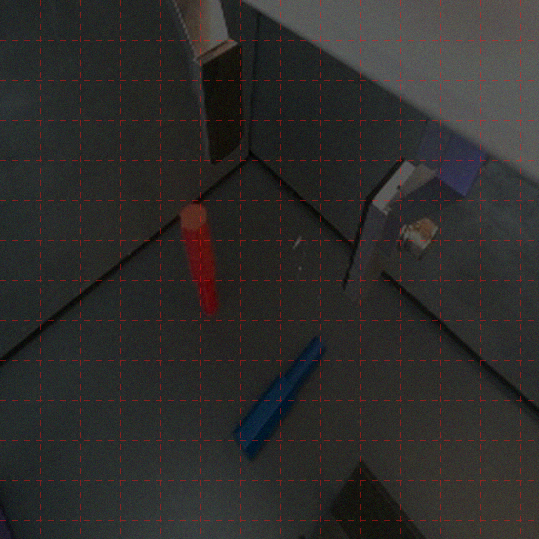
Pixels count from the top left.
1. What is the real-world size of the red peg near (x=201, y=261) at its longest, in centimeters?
Estimated 10.0 cm.
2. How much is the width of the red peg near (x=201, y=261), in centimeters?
Around 2.1 cm, I'd say.
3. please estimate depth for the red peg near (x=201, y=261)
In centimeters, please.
About 27.6 cm.
